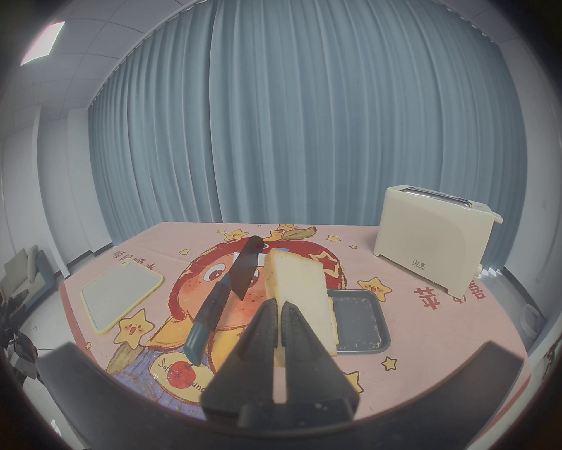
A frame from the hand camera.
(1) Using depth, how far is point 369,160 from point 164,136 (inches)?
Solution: approx 65.6 in
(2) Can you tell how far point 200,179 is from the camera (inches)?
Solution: I'd estimate 42.9 in.
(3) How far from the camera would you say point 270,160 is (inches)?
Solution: 36.8 in from the camera.
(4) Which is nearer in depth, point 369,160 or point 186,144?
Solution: It looks like point 369,160 is nearer.
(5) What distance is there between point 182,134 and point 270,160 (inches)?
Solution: My estimate is 30.6 in.
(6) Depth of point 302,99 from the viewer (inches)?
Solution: That's 29.3 in.
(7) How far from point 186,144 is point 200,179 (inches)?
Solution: About 12.2 in, straight-line.
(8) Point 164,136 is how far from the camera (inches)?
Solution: About 41.5 in from the camera.
